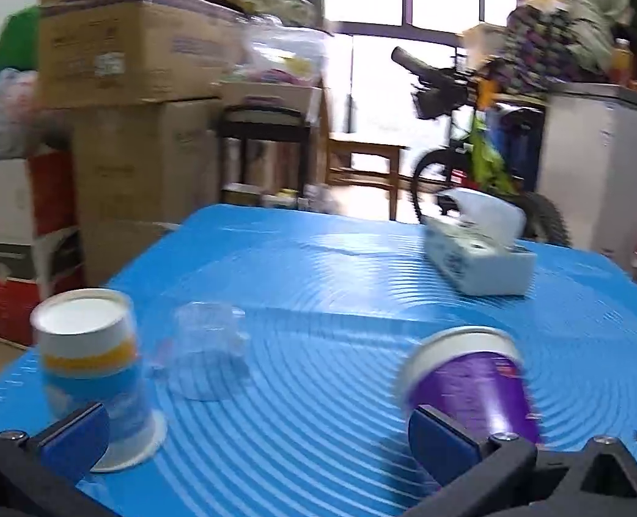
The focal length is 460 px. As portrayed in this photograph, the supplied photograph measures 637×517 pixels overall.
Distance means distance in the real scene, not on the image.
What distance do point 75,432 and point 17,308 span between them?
1.074m

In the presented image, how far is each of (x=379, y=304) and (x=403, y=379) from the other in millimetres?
187

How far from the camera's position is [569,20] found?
156.7cm

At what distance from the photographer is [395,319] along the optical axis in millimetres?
394

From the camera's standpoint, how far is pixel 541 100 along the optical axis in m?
1.736

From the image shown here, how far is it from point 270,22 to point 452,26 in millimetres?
2134

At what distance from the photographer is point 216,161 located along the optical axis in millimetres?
973

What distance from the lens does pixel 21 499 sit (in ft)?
0.196

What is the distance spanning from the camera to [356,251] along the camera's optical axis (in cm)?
54.9

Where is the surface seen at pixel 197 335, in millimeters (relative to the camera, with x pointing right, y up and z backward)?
(-75, -48, -275)

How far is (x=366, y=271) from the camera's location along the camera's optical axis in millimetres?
491

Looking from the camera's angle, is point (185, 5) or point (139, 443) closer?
point (139, 443)

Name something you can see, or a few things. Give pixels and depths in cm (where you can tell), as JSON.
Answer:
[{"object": "clear plastic cup", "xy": [209, 352]}, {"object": "tissue box", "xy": [478, 257], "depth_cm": 43.8}, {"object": "blue mat", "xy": [323, 297], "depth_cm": 42.6}, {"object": "bicycle", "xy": [463, 156], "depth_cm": 149.8}]

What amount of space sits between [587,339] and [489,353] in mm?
242

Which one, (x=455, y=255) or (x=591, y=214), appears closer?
(x=455, y=255)

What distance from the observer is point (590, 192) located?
4.448 ft

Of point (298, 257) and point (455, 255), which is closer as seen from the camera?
point (455, 255)

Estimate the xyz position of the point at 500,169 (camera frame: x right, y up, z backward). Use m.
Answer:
(0.480, 0.238, -1.122)
